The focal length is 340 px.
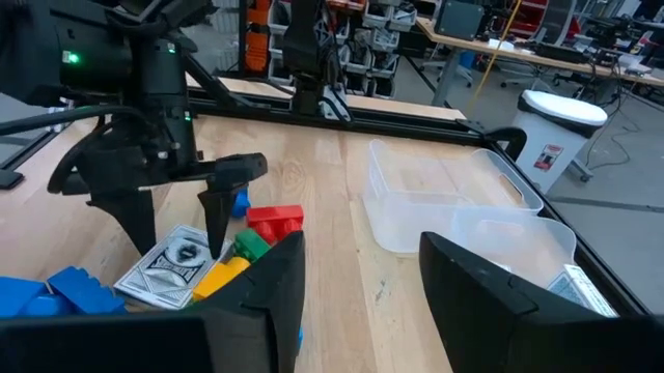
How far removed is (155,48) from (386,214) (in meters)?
0.274

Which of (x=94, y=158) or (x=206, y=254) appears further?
(x=206, y=254)

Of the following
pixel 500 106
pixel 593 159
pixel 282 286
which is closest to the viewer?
pixel 282 286

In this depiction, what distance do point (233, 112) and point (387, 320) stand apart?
444 mm

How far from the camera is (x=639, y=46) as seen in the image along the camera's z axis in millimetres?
2541

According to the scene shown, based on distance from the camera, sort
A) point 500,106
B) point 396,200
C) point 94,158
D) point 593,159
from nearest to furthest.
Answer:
point 94,158, point 396,200, point 593,159, point 500,106

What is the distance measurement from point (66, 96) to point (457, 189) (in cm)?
50.0

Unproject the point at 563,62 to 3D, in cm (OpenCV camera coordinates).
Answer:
(143.2, -78.1, 206.7)

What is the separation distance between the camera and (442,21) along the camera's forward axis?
2.009 meters

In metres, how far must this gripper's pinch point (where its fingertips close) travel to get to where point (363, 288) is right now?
0.263

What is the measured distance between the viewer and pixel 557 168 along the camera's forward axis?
198.9cm

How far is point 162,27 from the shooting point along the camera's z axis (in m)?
0.259

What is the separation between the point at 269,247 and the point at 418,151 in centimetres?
38.0

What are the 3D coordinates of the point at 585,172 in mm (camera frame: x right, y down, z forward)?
(1910, -118, 2519)

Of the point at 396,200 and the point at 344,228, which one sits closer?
the point at 396,200

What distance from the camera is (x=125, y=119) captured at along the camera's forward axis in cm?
25.9

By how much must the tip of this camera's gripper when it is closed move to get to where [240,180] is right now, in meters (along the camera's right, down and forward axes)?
(-0.097, -0.025, 0.200)

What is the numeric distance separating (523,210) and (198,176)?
13.42 inches

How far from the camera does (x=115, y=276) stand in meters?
0.318

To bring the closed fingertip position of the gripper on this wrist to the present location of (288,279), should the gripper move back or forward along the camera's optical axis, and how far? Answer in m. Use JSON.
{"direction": "back", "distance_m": 0.033}

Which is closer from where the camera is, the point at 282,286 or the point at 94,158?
the point at 282,286

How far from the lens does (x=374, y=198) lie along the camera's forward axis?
1.411 ft

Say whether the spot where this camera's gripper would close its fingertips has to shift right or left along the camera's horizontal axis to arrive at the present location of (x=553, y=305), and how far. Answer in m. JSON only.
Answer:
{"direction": "right", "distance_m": 0.030}

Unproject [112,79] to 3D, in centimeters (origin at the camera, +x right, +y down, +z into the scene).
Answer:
(-16.2, -8.0, 24.3)

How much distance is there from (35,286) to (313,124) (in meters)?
0.457

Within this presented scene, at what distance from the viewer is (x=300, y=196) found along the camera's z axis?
463 millimetres

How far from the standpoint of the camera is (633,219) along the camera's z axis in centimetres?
221.6
